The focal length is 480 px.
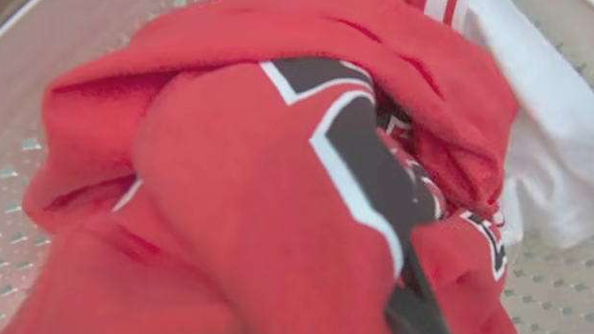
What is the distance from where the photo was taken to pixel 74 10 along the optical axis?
0.178 metres

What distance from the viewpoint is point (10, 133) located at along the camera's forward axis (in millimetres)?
190

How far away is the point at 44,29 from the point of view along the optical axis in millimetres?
173

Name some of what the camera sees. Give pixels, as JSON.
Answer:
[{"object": "clothing", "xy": [222, 199]}]

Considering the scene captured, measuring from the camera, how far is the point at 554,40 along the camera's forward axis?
18.4 cm

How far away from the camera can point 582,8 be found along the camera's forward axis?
6.56 inches

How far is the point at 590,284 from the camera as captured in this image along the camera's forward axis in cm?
17.2

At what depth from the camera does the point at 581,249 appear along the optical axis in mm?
186
